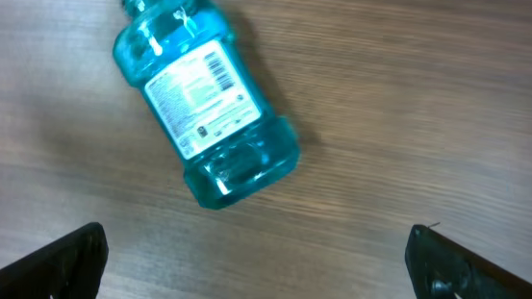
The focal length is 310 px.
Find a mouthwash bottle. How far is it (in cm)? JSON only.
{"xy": [177, 59], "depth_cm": 19.1}
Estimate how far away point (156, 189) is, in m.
0.241
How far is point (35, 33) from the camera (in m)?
0.244
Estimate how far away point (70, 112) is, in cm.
24.6
